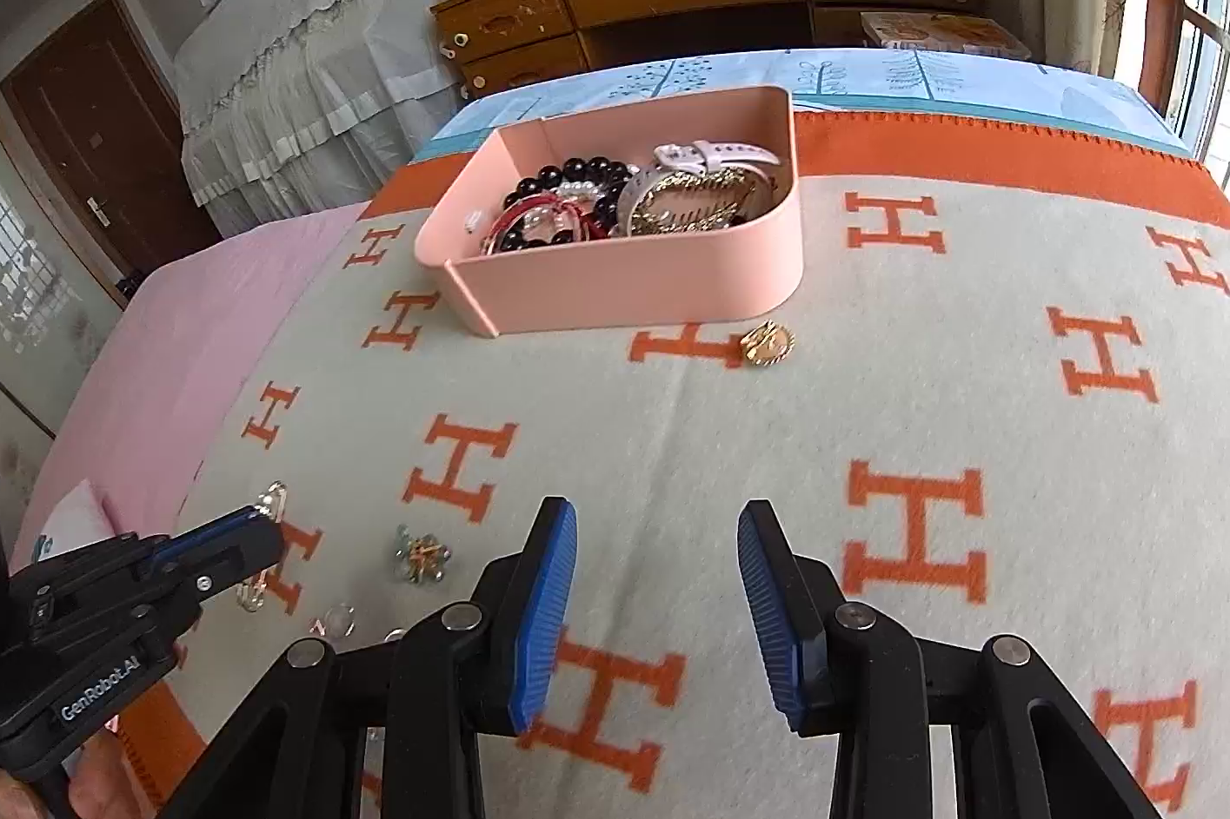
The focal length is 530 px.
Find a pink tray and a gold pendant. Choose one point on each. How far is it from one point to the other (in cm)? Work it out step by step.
Pink tray: at (633, 286), depth ≈ 20.6 cm
Gold pendant: at (767, 344), depth ≈ 19.7 cm
Difference in the image plane ≈ 5.6 cm
Depth difference = 20.6 − 19.7 = 0.9 cm
Distance = √(difference in the image plane² + depth difference²) = √(5.6² + 0.9²) = 5.7 cm
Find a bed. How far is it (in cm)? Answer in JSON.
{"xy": [1024, 399], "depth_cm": 15.9}
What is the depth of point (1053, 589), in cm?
12.0
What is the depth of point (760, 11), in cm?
84.8
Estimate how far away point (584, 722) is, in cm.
13.8
